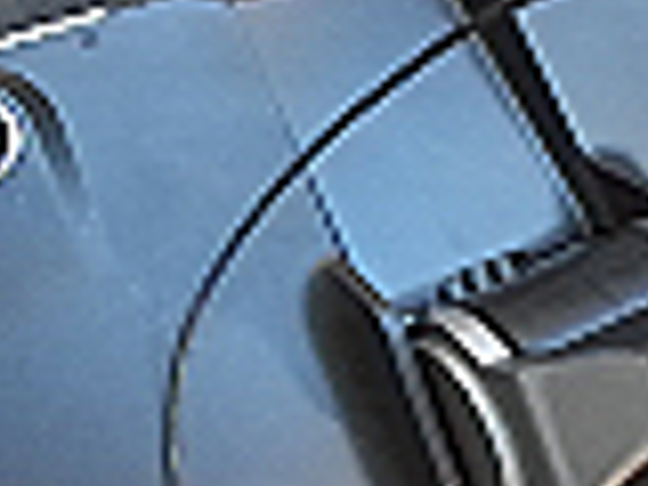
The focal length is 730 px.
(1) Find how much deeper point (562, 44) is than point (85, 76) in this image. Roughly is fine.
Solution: approximately 9 centimeters
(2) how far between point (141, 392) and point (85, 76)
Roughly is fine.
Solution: approximately 18 centimeters
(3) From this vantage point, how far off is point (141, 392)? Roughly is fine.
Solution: approximately 40 centimeters
